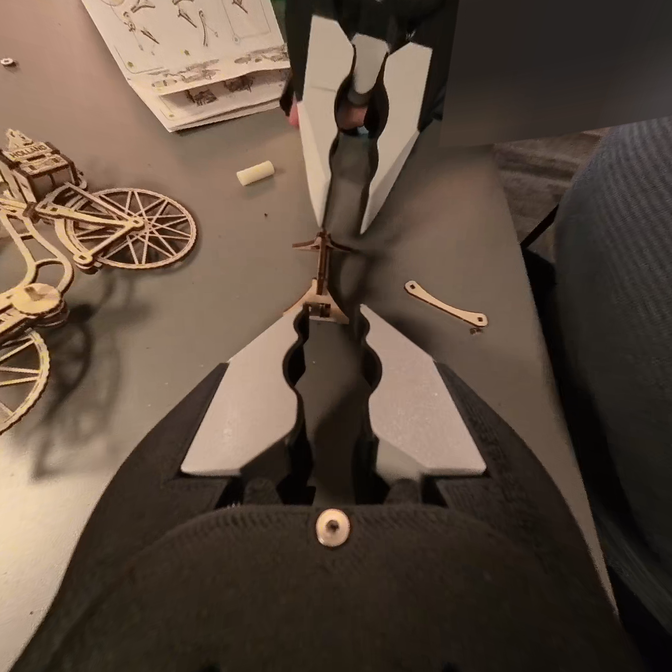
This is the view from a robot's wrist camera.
- depth difference (the small cream cylinder at x=255, y=173 farther than the built wooden bicycle at x=109, y=232): 3.9 cm
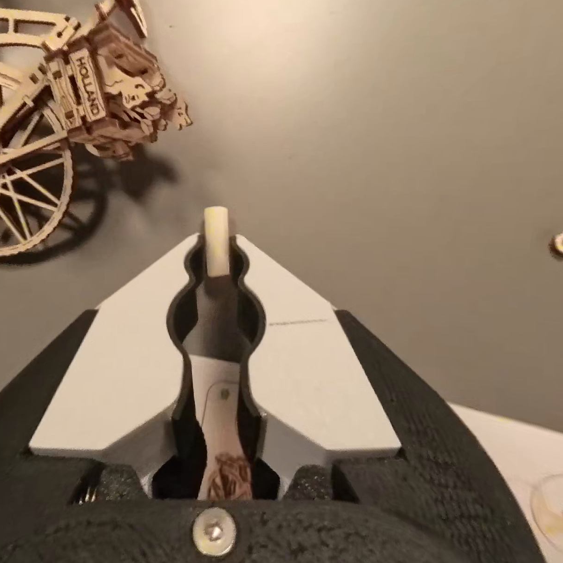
- depth difference (point x=71, y=205 farther than the bicycle model at x=4, y=126): 2.2 cm
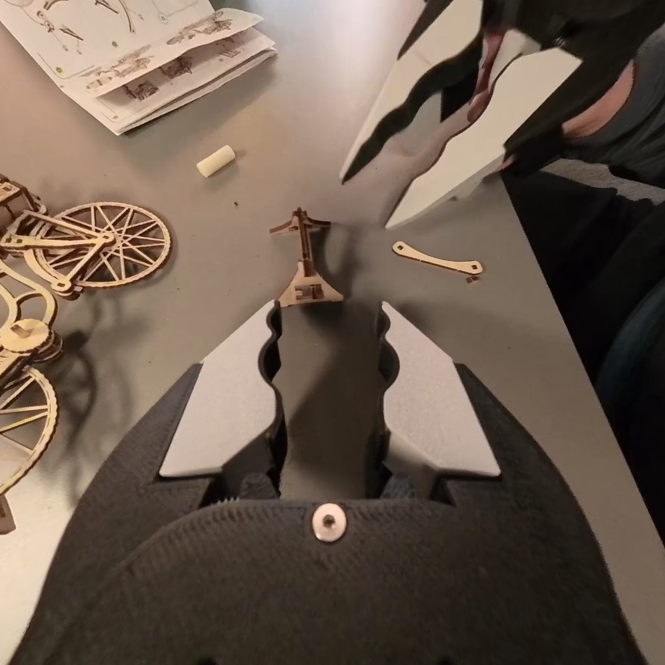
- depth difference (the folded instruction booklet at x=144, y=61 farther than the thin curved wooden strip at x=437, y=260): 3.8 cm
